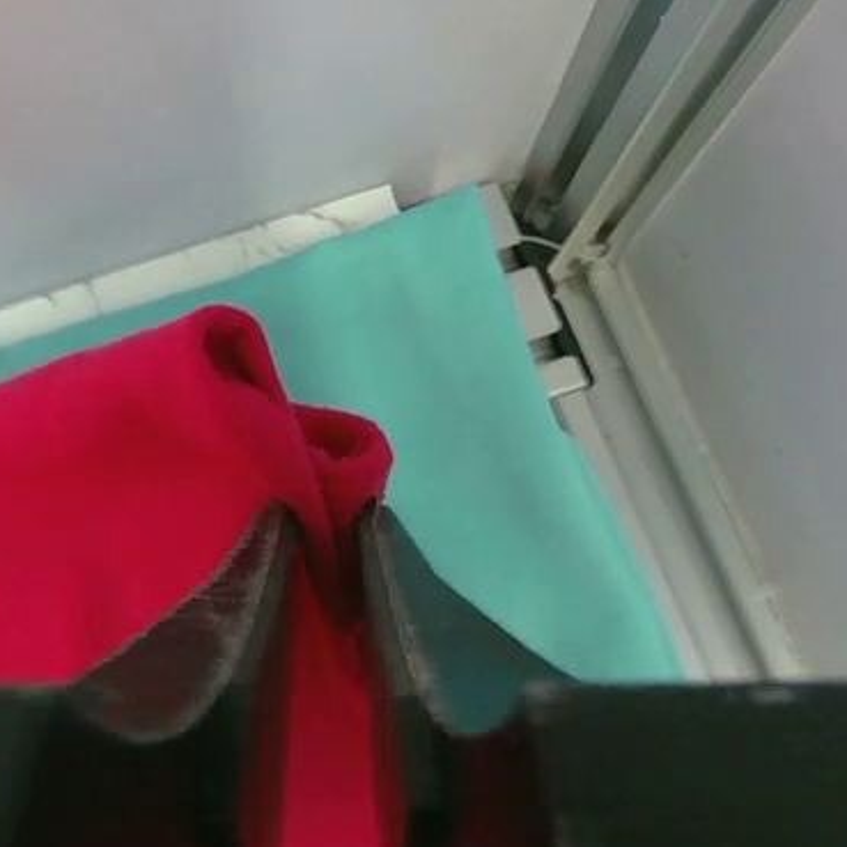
[INFO] jaw tip to the red cloth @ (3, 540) distance: 3.6 inches
